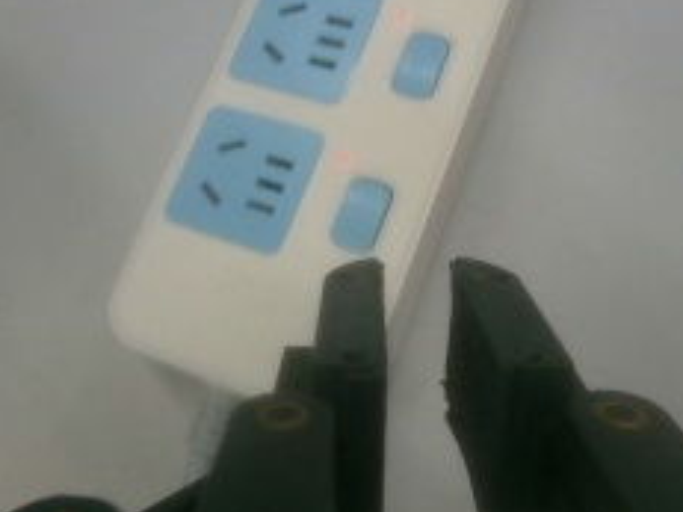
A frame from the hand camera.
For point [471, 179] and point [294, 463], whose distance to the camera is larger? Point [471, 179]
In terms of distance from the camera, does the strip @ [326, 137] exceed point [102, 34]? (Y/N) N
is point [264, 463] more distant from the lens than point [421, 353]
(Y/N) N
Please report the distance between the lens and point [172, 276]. Approximately 0.163 meters
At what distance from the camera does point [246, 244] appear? Approximately 0.160 meters
